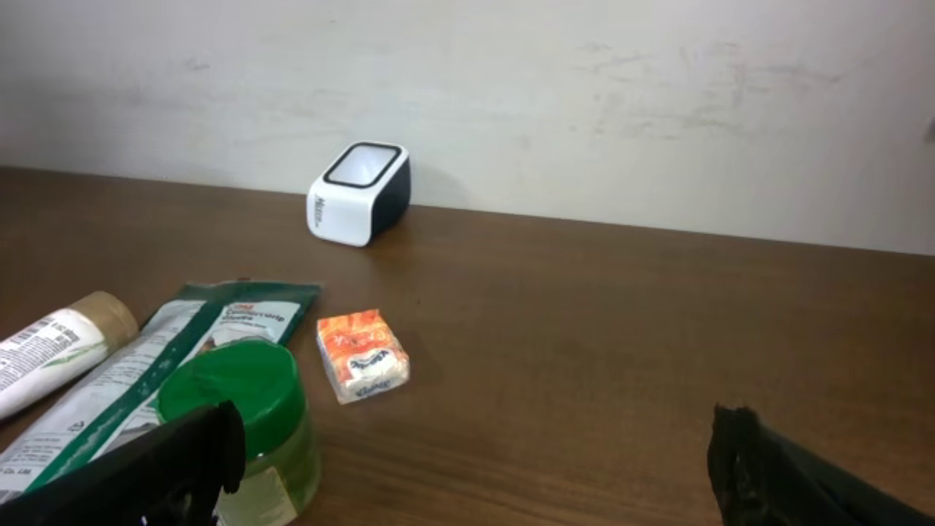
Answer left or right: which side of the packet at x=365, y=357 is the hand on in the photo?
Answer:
Right.
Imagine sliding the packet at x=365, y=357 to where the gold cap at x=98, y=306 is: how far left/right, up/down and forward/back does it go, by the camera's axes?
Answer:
Left: 20.8 centimetres; up: 3.4 centimetres; forward: 2.0 centimetres.
